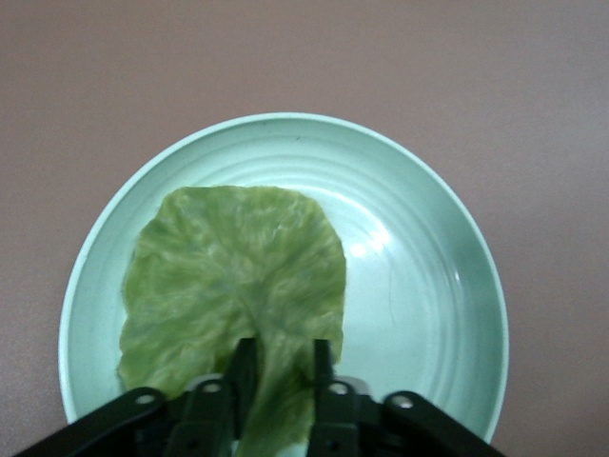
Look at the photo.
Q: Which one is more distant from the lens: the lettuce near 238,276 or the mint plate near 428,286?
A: The mint plate.
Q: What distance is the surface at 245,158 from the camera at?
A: 18.1 centimetres.
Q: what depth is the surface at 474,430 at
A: 17.3 centimetres.
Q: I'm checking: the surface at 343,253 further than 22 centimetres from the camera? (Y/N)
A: N.
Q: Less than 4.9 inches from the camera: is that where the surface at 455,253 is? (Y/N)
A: N.
